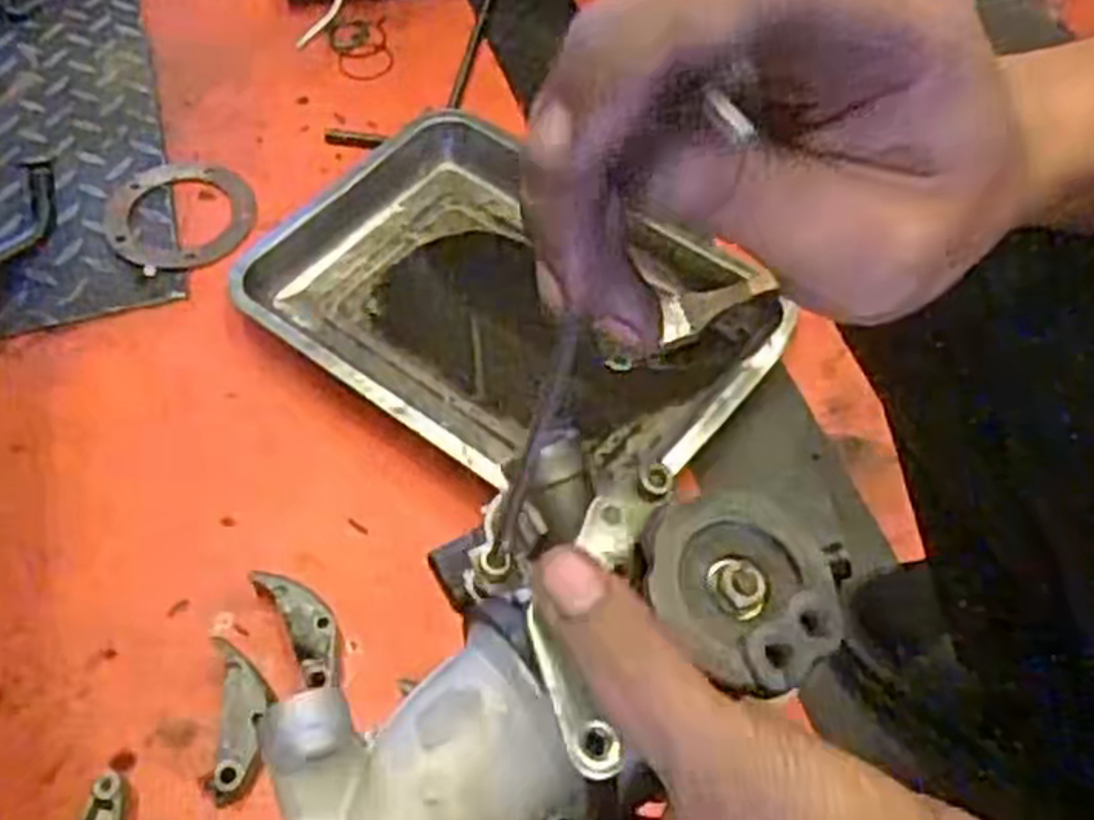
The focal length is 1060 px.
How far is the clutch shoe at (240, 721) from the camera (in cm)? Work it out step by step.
Opposite edges: (228, 639), (218, 806)
Actual size parallel to the image plane ≈ 9.4 cm
Size in the image = √((228 - 218)² + (806 - 639)²) = 167 px
Depth = focal length · actual size / size in the image = 1060 · 9.4 / 167 = 59.7 cm
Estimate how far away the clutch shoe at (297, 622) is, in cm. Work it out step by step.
Opposite edges: (279, 574), (338, 685)
Actual size parallel to the image plane ≈ 7.4 cm
Size in the image = √((338 - 279)² + (685 - 574)²) = 126 px
Depth = focal length · actual size / size in the image = 1060 · 7.4 / 126 = 62.3 cm
